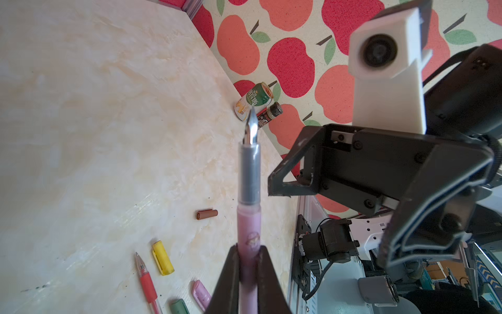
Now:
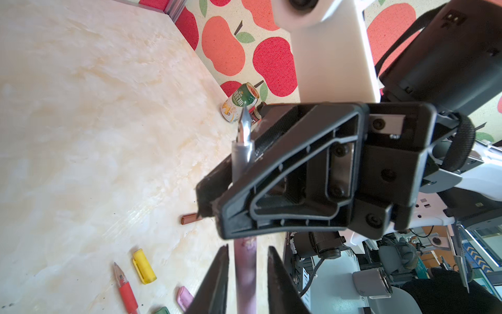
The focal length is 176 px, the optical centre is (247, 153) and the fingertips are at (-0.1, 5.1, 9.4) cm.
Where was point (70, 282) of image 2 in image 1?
[96, 268]
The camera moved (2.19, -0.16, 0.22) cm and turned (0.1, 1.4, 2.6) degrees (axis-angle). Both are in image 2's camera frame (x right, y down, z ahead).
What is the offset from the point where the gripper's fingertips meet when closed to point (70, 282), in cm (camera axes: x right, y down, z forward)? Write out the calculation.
In image 1: (96, 268)
Lens distortion: small
Without the rotation = (96, 268) rotated by (-0.1, -1.4, -2.6) degrees = (94, 278)
Shift in x = 94 − 70 = 24 px
Pixels from centre = 94 − 247 = -153 px
Depth = (focal length × move right − pixels from centre × move ahead) / shift = (176 × 2.19 − (-153) × 0.22) / 24 = (385.44 − (-33.66)) / 24 = 419.1 / 24 = 17.5 cm
Right of the camera ≈ -17.6 cm
Down from the camera ≈ 12.0 cm
Offset = (right, down, depth) − fingertips = (-17.6, 12.0, 17.5) − (-0.1, 5.1, 9.4) = (-17.5, 6.9, 8.1) cm
Between the fingers? no
